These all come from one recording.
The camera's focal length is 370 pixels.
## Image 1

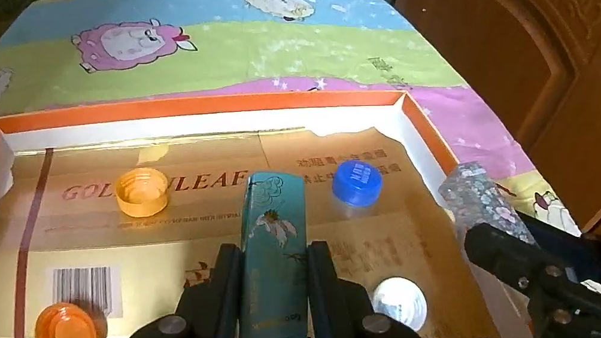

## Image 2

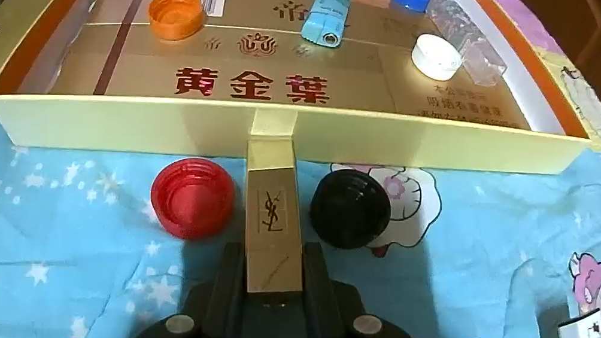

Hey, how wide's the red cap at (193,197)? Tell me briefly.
Somewhere near 0.031 m.

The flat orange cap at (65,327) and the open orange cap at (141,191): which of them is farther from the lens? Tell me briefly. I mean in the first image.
It would be the open orange cap.

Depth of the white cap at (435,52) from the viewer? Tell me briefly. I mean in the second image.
Its depth is about 0.197 m.

